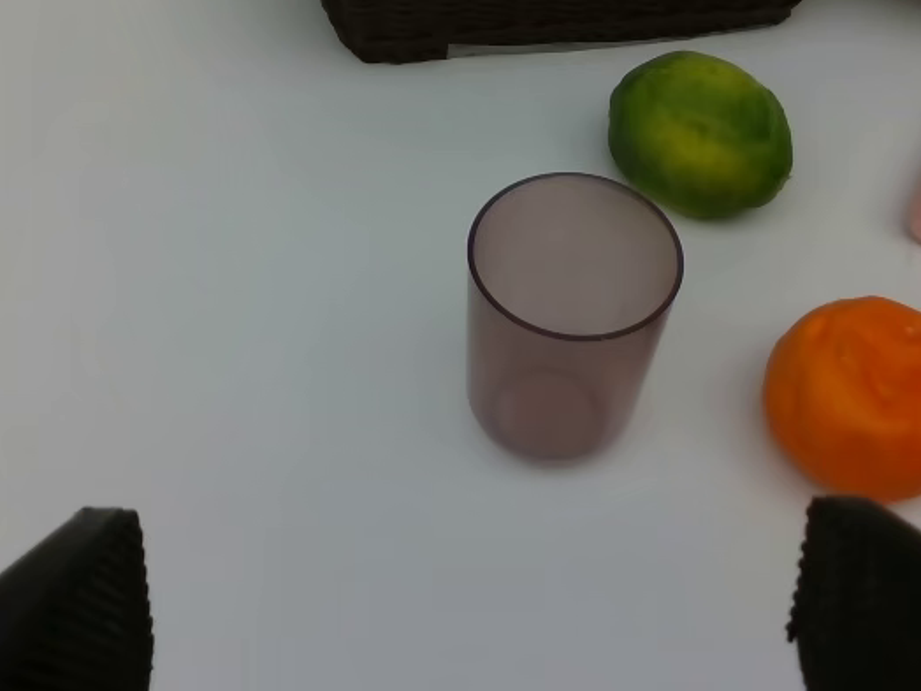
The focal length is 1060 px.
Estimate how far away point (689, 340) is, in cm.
42.7
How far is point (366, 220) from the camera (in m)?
0.459
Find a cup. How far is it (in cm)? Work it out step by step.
Position in the image: (575, 255)
Opposite edges: (575, 174), (575, 458)
Apparent size = 458 - 174 = 284 px
Actual size ≈ 10.1 cm
Depth = focal length * actual size / apparent size = 1060 * 10.1 / 284 = 37.7 cm
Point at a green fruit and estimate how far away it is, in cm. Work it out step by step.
Position in the image: (700, 136)
Opposite edges: (614, 93), (786, 179)
Apparent size = sqrt((786 - 614)^2 + (179 - 93)^2) = 192 px
Actual size ≈ 8.0 cm
Depth = focal length * actual size / apparent size = 1060 * 8.0 / 192 = 44.2 cm
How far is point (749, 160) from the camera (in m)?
0.434
